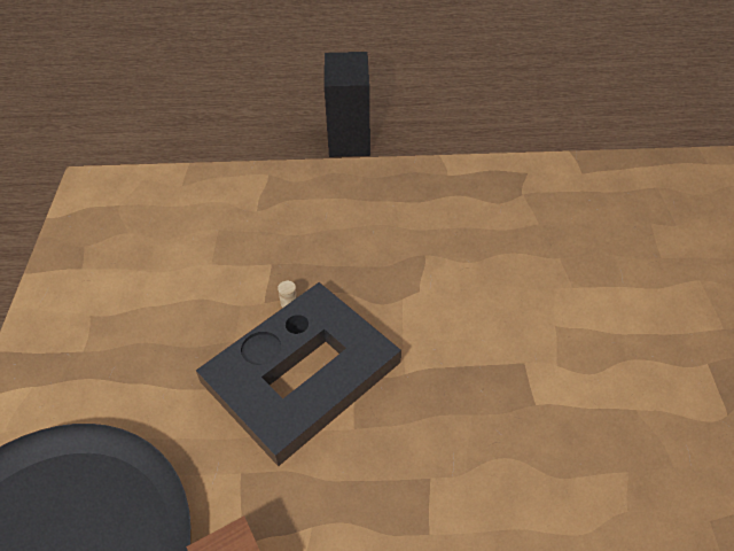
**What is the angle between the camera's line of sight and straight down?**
Approximately 41 deg

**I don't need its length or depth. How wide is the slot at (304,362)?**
Approximately 1.5in

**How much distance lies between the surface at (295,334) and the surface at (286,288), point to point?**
Approximately 2.8in

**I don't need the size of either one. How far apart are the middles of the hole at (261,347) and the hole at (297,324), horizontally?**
Approximately 2.1in

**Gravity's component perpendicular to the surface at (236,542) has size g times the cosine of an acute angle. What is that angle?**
Approximately 0 deg

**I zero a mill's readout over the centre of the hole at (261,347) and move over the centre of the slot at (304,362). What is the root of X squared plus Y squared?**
Approximately 2.2in

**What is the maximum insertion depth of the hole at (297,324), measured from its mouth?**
Approximately 0.8in

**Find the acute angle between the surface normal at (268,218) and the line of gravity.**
Approximately 0 deg

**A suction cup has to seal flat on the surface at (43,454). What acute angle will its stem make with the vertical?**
Approximately 26 deg

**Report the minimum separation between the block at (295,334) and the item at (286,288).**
Approximately 0.3in

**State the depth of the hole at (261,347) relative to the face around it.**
Approximately 0.2in

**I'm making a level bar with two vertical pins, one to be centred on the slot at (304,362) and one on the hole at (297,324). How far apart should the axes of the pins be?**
Approximately 2.2in

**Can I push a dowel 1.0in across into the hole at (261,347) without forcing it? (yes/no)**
Yes

